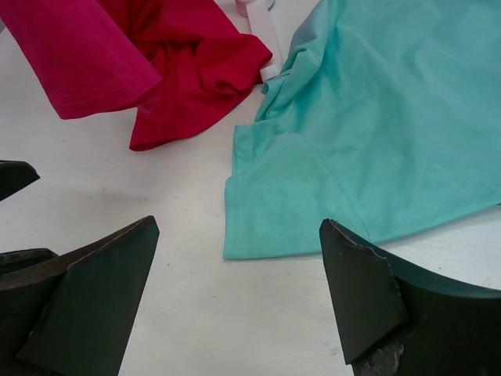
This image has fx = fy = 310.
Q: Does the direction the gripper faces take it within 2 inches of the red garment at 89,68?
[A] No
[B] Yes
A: [A]
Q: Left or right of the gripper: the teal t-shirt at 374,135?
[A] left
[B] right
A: [B]
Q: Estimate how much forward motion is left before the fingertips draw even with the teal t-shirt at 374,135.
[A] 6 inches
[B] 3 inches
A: [A]
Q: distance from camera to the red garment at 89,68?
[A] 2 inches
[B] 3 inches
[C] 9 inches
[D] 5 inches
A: [C]
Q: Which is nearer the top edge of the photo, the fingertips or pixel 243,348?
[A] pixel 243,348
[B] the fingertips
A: [B]
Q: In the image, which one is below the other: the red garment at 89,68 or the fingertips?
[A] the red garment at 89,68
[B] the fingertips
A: [B]
